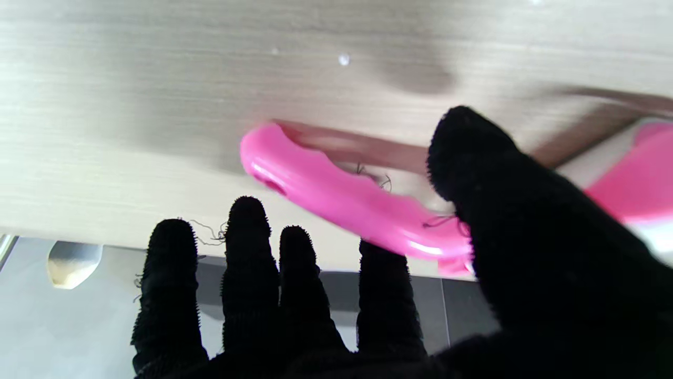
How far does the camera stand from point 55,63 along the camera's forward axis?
9.8 cm

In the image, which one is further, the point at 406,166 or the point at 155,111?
the point at 406,166

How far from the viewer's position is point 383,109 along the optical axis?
0.11 meters

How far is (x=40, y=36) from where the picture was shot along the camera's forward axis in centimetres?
8.9

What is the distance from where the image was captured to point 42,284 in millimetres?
378

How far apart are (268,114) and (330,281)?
41.7 centimetres

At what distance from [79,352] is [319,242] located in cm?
36.9

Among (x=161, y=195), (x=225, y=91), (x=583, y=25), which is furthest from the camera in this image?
(x=161, y=195)

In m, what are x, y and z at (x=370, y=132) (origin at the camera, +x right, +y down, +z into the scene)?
(0.018, -0.026, 0.121)

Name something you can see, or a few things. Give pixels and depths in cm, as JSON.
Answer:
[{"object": "pink handle", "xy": [342, 200], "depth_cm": 11.3}]

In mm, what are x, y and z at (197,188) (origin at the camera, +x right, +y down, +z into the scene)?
(-84, -4, 185)

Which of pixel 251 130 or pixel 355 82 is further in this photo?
pixel 251 130

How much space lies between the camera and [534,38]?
78 mm

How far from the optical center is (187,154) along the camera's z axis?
14.8cm

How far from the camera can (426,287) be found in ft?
1.57

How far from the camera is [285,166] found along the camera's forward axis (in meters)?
0.11

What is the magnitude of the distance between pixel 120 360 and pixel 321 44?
497 millimetres

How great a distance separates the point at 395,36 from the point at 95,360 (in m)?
0.52
